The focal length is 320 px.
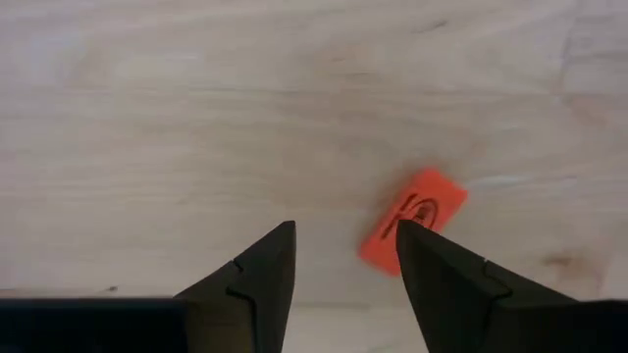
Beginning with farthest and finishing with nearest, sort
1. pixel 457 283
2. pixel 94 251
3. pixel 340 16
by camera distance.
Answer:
pixel 94 251 → pixel 340 16 → pixel 457 283

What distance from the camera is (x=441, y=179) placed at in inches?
5.02

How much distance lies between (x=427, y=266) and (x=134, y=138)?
0.12 meters

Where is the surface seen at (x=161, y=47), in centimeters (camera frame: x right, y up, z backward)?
(-6.0, 5.1, -12.3)

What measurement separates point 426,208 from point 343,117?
5.0 cm

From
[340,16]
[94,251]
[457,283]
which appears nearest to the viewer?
[457,283]

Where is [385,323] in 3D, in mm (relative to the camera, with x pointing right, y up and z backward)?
(32, -68, -149)

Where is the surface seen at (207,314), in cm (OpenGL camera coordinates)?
(-1.4, -1.7, -4.0)

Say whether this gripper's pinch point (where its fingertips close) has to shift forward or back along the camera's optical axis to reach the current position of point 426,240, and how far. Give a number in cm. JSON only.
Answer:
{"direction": "back", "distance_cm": 2.2}

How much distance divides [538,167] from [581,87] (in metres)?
0.03

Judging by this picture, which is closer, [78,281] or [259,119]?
[259,119]

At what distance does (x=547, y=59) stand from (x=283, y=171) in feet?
0.36

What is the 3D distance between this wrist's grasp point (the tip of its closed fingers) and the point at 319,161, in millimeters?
35

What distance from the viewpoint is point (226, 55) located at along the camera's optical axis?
0.12 metres

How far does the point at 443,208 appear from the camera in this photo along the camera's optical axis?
12.9 centimetres

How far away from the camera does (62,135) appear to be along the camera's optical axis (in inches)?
5.21

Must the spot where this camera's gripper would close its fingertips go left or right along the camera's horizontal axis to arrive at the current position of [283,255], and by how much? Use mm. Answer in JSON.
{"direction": "left", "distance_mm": 19}

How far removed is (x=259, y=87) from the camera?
0.411 ft

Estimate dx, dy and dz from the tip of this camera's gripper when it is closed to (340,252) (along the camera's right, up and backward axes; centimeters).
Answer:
(0.0, -1.5, -3.2)

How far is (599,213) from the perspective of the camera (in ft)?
0.43

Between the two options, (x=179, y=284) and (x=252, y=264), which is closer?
(x=252, y=264)

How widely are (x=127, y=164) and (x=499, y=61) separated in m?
0.16

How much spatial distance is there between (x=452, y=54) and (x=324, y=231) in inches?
3.45

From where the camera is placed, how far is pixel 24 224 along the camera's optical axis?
14.3cm

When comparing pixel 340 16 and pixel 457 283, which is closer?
pixel 457 283

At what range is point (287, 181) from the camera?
0.440 feet

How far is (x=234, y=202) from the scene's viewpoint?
137mm
